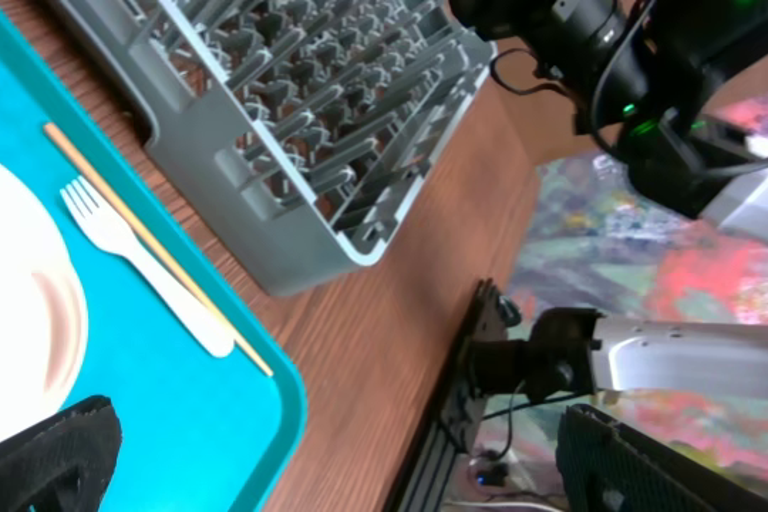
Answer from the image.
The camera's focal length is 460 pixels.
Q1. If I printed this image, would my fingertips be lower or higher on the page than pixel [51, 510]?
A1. higher

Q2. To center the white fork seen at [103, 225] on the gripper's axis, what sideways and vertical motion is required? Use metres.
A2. left 0.157 m and down 0.043 m

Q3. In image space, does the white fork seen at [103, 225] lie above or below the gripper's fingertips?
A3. above

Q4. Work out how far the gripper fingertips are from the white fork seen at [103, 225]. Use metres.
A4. 0.267 m

